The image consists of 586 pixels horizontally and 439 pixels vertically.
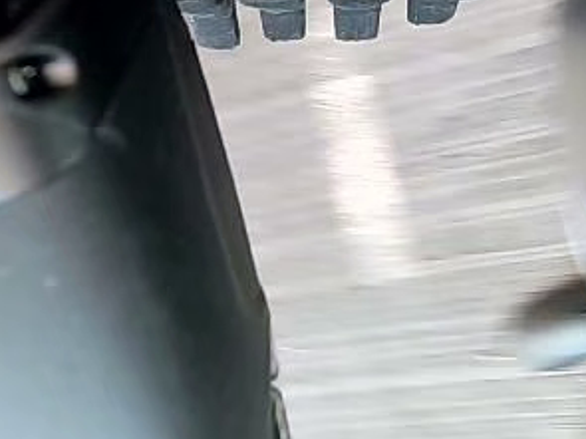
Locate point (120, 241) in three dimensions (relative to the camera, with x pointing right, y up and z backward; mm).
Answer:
(-18, -2, -63)

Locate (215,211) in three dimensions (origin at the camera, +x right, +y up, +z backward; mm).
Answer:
(-10, 1, -76)

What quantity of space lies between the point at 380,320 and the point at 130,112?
64.5 centimetres

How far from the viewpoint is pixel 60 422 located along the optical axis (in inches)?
2.70

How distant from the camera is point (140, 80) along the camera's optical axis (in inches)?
2.40

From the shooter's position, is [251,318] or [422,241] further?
[422,241]

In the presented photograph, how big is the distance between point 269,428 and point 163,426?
2.2 centimetres

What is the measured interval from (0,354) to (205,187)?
0.027 metres

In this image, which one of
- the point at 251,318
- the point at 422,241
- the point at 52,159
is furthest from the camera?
the point at 422,241

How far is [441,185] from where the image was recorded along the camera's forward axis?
0.627 m

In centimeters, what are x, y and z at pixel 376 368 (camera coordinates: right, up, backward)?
(9.4, -16.4, -69.7)

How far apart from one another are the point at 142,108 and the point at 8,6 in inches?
0.61

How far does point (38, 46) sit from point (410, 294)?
639mm

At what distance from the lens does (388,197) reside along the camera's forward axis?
648 mm

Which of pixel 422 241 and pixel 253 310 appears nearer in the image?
pixel 253 310

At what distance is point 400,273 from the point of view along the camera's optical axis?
0.663 metres

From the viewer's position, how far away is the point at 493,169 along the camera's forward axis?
60.7 cm

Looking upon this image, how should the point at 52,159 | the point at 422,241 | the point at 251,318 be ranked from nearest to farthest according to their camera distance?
1. the point at 52,159
2. the point at 251,318
3. the point at 422,241

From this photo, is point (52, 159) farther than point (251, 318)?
No

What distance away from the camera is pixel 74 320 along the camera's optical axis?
6.4cm

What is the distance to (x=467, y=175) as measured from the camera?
61.7 centimetres

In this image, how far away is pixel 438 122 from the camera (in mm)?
613
